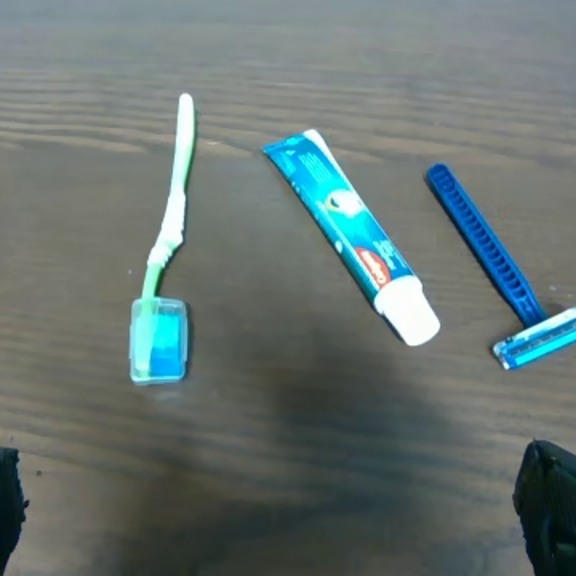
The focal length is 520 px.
1. The toothpaste tube at 298,154: which way does the blue razor at 554,333 have to move to get there, right or left?
left
2. Horizontally in the photo, is the path from the blue razor at 554,333 to the green toothbrush at 160,312 to the right or to the left?
left
3. Moving the gripper 0.15 meters ahead, are its fingertips carried past the blue razor at 554,333? (yes/no)
Yes
4. Direction in the image for moving the green toothbrush at 160,312 to the toothpaste tube at 298,154? Answer up or down.
up
5. For reaching the blue razor at 554,333, does the toothpaste tube at 298,154 go up or down in the picture?
down
